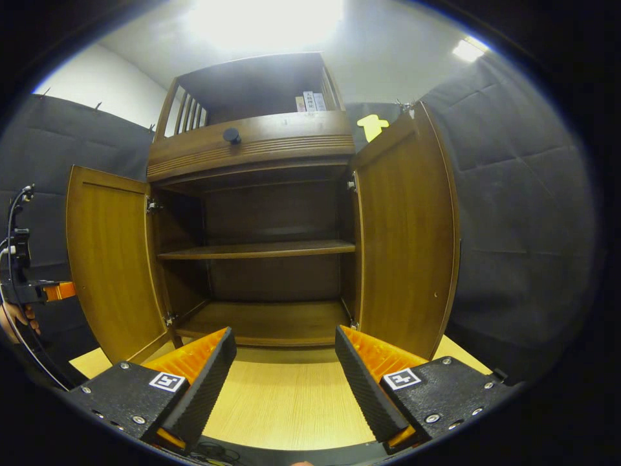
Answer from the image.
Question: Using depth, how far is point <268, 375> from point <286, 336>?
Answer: The distance is about 5.6 in.

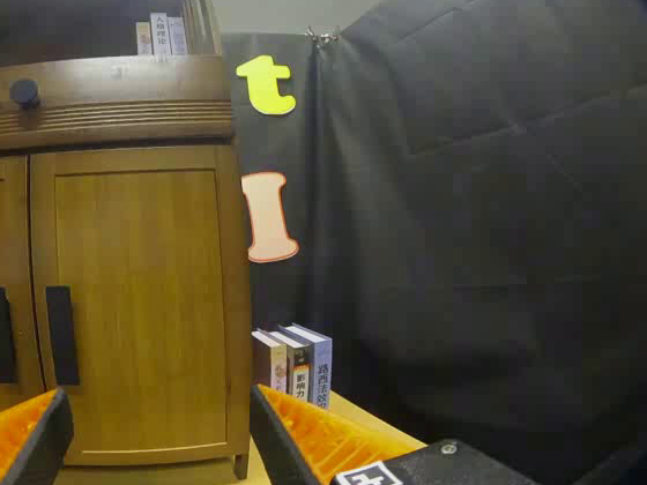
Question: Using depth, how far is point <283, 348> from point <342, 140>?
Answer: The distance is about 31.6 in.

